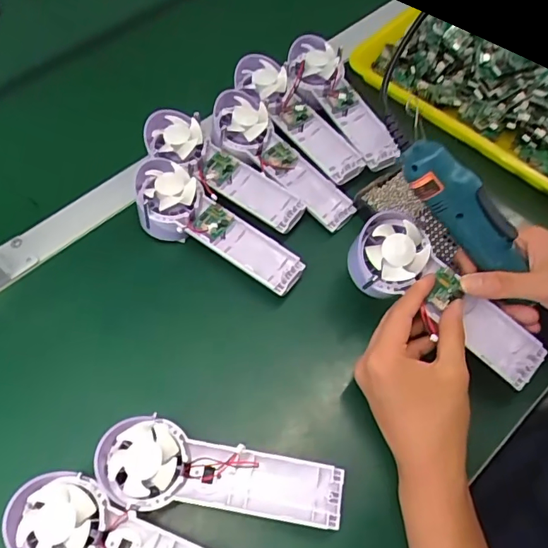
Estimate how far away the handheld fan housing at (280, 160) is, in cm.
51.4
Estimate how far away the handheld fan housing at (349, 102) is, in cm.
55.1
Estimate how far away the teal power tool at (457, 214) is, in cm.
39.1
